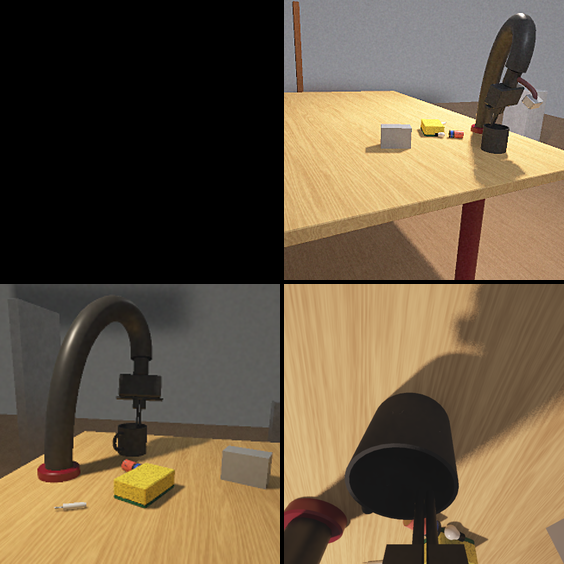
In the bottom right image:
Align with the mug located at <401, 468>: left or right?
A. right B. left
B.

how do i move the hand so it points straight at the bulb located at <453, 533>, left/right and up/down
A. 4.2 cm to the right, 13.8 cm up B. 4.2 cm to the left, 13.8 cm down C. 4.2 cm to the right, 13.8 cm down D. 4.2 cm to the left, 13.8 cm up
C.

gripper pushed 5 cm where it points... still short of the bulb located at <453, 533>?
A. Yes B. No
A.

